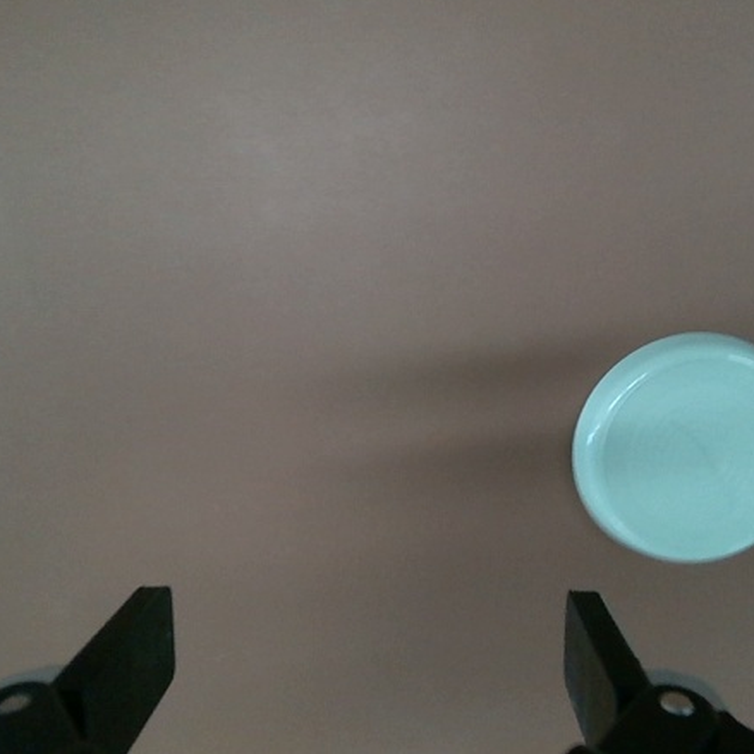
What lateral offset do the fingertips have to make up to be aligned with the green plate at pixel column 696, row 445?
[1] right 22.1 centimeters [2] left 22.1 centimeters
[1] right 22.1 centimeters
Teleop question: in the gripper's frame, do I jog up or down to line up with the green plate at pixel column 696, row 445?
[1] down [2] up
[1] down
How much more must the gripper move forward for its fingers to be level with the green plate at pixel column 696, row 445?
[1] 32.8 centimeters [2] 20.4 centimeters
[1] 32.8 centimeters
